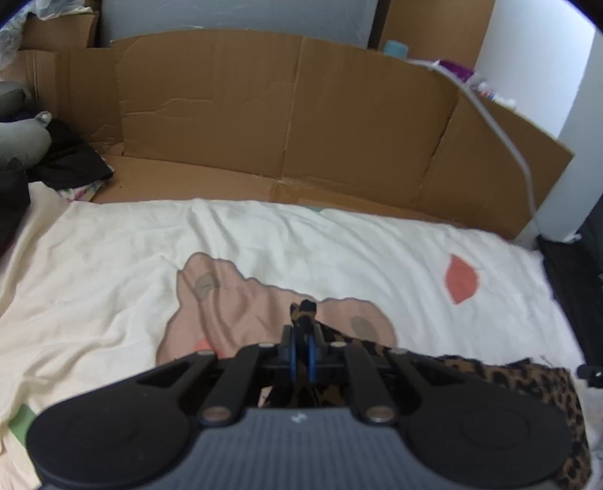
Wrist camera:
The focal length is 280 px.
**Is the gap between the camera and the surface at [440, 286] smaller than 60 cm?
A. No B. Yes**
B

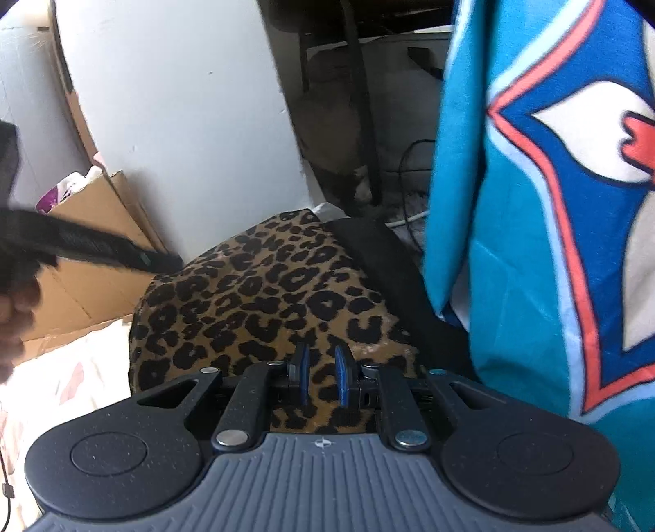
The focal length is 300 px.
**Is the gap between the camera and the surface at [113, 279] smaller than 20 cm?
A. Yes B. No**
B

